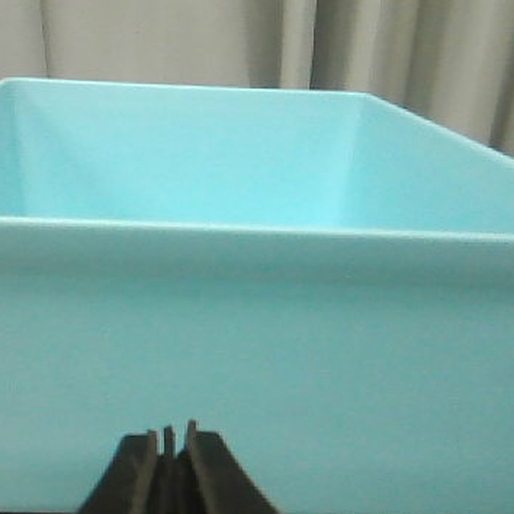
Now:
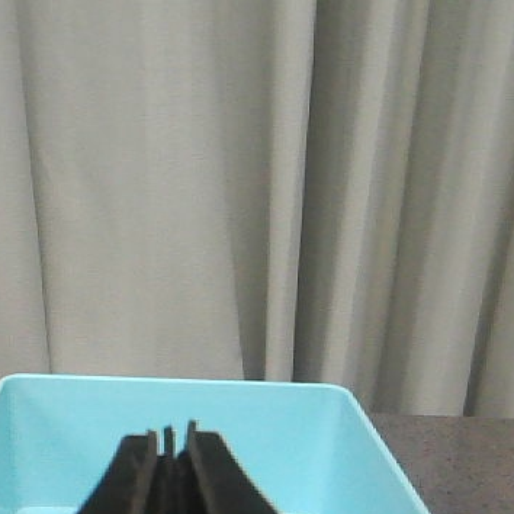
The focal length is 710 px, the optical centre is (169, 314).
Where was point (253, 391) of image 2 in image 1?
[270, 100]
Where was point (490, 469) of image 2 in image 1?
hidden
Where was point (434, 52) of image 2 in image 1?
out of view
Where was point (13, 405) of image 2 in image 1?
[16, 112]
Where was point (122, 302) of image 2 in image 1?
[130, 61]
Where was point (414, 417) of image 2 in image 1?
hidden
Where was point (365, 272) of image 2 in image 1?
[388, 29]
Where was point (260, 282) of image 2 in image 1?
[276, 41]
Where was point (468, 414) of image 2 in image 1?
hidden
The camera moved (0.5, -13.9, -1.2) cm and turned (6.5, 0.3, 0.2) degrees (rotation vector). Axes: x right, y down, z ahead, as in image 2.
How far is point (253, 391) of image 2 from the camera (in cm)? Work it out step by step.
In image 1: (270, 100)
Lens distortion: small
Corrected for the turn = (270, 100) rotated by (-6.5, -0.3, -0.2) degrees = (263, 185)
Parallax in y = 185 - 391 = -206 px
Pixels from centre = 185 - 314 = -129 px
Depth = (focal length * move down - pixels from centre * move ahead) / parallax = (710 * (-13.9) - (-129) * (-1.2)) / (-206) = (-9869 - 154.8) / (-206) = -10023.8 / (-206) = 48.7 cm
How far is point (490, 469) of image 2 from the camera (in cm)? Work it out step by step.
In image 1: hidden, so can't triangulate
Estimated depth: about 60.2 cm
